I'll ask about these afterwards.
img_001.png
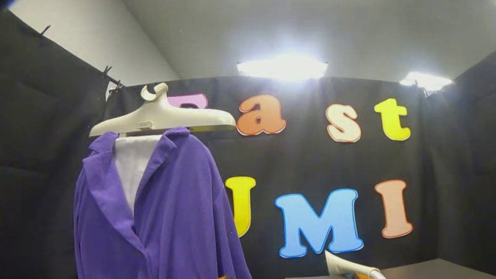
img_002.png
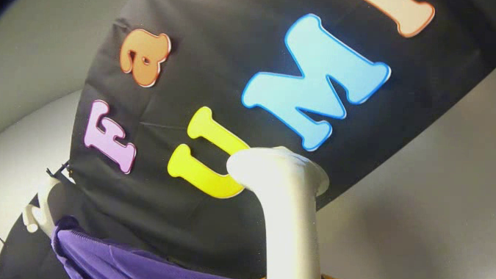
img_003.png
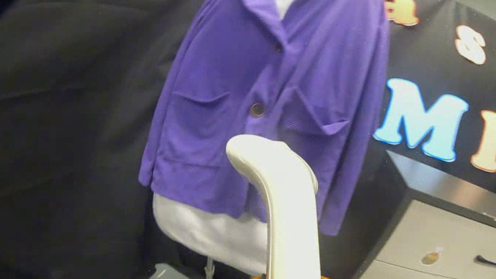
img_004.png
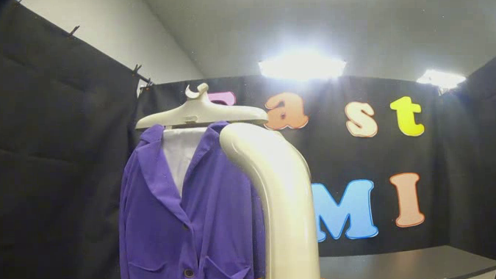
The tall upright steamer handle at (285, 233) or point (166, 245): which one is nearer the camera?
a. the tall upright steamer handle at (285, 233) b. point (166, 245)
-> a
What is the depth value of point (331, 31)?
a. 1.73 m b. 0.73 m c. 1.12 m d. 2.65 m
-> d
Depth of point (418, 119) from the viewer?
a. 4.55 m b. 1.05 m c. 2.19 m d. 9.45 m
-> b
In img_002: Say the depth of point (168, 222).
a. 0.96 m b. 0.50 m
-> a
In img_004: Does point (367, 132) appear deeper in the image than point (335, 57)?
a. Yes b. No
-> b
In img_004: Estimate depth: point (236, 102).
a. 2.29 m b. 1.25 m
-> b
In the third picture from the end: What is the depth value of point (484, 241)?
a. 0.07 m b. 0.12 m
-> b
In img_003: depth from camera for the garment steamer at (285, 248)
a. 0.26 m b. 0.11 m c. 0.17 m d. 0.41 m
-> b
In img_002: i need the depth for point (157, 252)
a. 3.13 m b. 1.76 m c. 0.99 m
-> c
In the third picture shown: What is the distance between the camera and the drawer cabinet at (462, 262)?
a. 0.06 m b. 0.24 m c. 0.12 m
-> b
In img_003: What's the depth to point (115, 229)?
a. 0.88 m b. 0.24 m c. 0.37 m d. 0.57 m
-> a
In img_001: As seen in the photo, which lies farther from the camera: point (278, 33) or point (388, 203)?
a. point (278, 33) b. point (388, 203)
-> a
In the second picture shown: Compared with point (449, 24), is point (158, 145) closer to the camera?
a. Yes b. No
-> b
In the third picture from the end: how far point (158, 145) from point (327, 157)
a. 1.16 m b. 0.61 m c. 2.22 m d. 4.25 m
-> b
